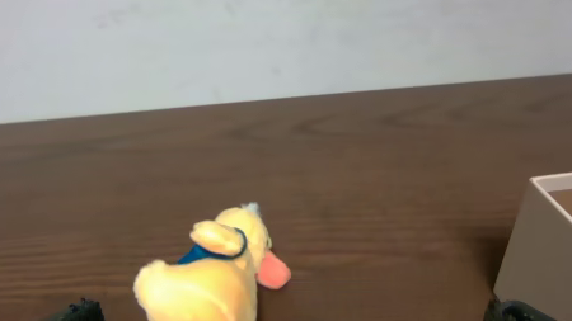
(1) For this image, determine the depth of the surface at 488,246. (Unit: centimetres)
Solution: Around 33.5 centimetres.
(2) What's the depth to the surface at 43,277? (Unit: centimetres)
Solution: The depth is 34.0 centimetres.
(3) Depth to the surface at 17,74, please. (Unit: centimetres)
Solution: Roughly 56.8 centimetres from the viewpoint.
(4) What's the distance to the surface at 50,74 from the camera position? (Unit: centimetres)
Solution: 57.2 centimetres or so.
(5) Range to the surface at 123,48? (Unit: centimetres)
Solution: Looks like 55.8 centimetres.
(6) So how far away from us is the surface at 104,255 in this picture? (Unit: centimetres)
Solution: About 35.7 centimetres.
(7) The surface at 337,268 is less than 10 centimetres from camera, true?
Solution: Nope
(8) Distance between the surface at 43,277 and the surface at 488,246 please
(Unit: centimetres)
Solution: Somewhere around 37.0 centimetres.
